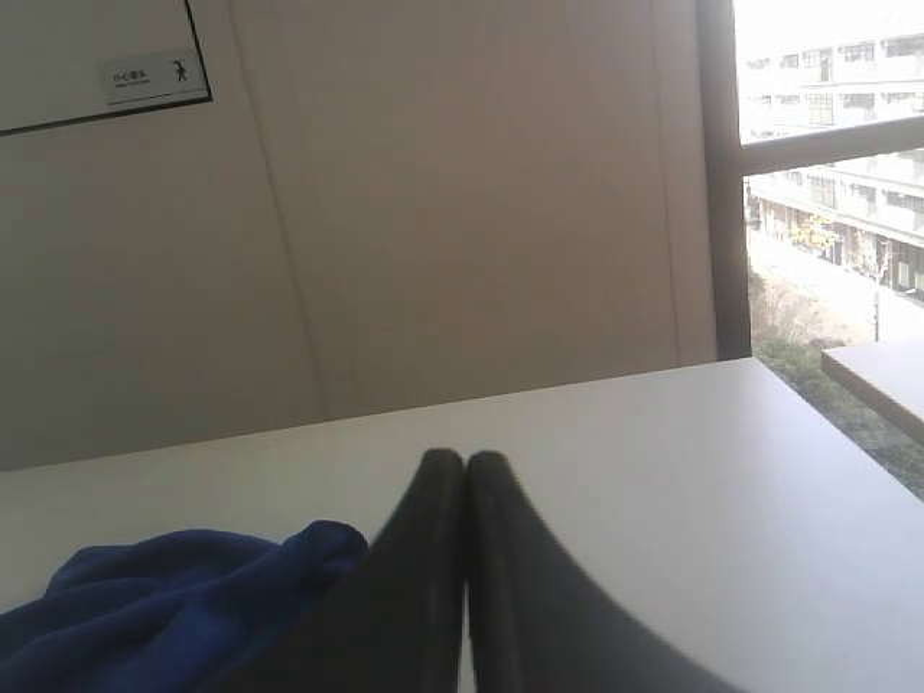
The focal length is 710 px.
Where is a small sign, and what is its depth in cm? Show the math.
Location: (155, 78)
Opposite edges: (103, 86), (203, 72)
Span in the image = √((203 − 103)² + (86 − 72)²) = 101 px
True span ≈ 13.0 cm
Distance from the camera = focal length × true span / span in the image = 710 × 13.0 / 101 = 91.4 cm
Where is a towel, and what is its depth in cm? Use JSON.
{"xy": [130, 624], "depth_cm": 43.1}
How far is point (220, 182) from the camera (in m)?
0.96
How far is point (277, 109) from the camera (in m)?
0.94
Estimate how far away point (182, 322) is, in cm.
100.7
